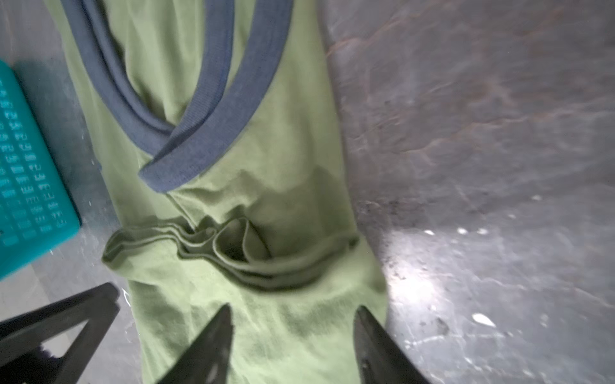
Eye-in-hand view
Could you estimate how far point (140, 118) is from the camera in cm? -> 14.7
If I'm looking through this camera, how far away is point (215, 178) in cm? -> 12.9
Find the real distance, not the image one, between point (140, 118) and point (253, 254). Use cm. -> 11.7
